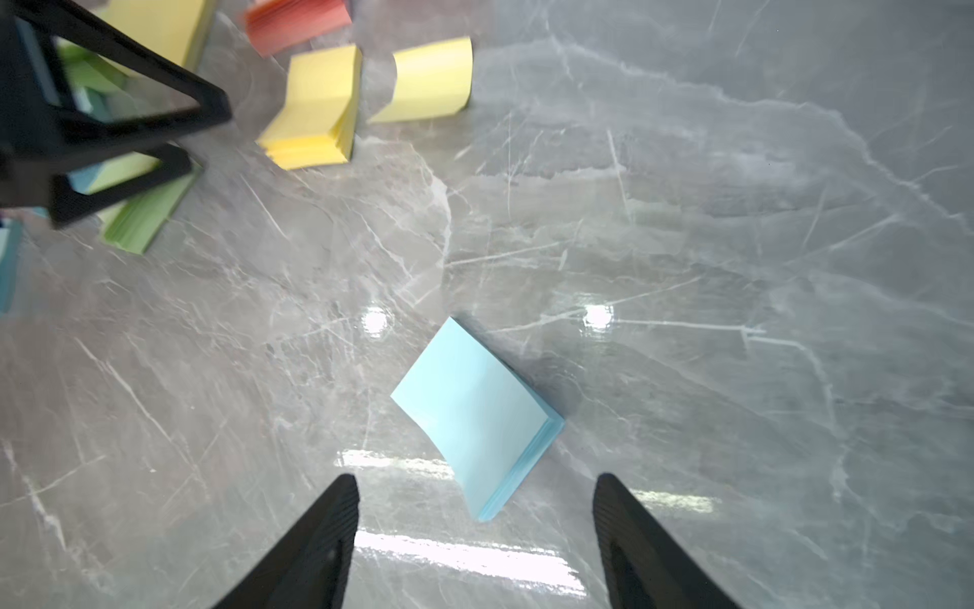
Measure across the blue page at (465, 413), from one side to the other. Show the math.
Physical span ≈ 5.2 cm
Edge pixels: (436, 446), (506, 368)
Apparent span = √((506 - 436)² + (446 - 368)²) = 105 px
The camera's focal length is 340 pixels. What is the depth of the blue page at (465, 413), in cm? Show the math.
Distance = focal length × physical span / apparent span = 340 × 5.2 / 105 = 16.8 cm
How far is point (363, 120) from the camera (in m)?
0.228
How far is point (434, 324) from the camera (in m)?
0.194
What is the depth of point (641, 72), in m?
0.187
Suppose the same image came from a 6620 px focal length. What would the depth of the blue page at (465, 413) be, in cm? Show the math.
Distance = focal length × physical span / apparent span = 6620 × 5.2 / 105 = 327.8 cm
